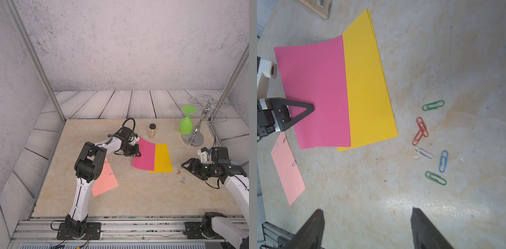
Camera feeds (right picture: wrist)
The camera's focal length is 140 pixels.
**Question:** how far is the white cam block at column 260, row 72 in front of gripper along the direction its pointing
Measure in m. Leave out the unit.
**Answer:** 0.215

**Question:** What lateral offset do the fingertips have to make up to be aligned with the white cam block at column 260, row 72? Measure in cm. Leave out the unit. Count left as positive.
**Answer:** +20.4

